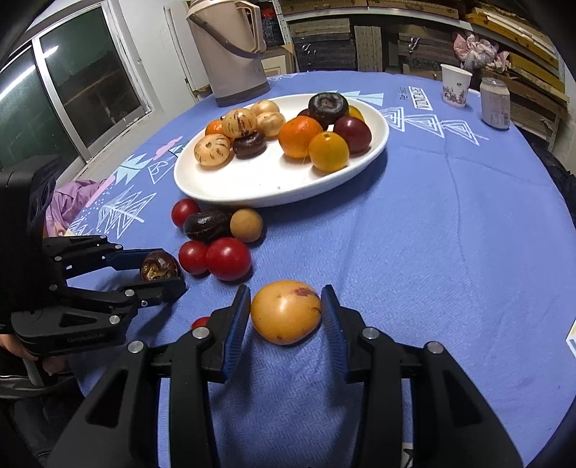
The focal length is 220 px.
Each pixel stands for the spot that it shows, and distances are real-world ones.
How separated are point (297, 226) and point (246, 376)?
0.389 ft

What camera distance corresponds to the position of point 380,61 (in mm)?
919

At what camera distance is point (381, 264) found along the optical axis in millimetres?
141

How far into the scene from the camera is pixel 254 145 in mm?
244

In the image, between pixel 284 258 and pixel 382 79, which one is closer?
pixel 284 258

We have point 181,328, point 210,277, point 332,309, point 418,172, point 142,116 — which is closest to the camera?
point 332,309

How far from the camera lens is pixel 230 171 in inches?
9.67

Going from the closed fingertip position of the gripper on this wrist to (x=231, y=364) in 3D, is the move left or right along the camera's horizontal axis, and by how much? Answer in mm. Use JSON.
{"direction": "left", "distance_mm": 22}

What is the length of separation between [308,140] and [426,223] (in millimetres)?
132

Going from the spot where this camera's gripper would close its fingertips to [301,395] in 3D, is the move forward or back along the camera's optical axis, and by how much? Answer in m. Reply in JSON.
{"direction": "back", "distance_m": 0.029}

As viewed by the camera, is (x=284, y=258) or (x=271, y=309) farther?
(x=284, y=258)

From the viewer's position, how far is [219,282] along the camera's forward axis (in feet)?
0.53

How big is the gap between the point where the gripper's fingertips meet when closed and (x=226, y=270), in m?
0.04

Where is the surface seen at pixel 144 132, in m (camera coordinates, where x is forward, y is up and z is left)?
(1.101, 0.674, 0.911)

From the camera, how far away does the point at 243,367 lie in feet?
0.38

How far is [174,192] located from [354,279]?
0.25 m

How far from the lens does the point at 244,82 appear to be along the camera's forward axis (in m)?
0.45

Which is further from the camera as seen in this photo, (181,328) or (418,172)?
(418,172)

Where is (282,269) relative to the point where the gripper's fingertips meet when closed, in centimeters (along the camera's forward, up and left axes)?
(2.8, 1.3, 0.3)

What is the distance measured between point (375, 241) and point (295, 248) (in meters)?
0.06

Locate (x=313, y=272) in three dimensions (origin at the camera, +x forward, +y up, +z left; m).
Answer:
(0.150, -0.025, -0.019)

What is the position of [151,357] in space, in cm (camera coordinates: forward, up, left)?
(6.4, -4.6, 5.2)

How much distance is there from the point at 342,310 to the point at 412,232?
9.7cm

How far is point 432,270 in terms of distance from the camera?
127 millimetres

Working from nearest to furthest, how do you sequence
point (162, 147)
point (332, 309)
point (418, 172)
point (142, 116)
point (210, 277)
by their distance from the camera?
point (332, 309), point (210, 277), point (418, 172), point (162, 147), point (142, 116)

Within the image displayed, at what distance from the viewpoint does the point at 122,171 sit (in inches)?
15.41

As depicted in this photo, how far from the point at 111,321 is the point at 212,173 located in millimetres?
205
